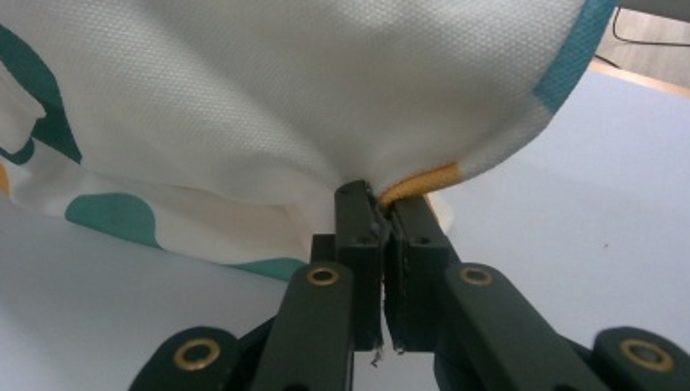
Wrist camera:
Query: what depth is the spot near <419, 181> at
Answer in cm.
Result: 10.0 centimeters
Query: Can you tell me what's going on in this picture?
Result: A black gripper is holding the edge of a white cloth with teal, green and orange patches above a pale, flat surface.
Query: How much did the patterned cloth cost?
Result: I can't tell the cloth's price from this photo.
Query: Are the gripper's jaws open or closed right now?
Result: They are closed, or very nearly so, with the edge of the cloth pinched between them.
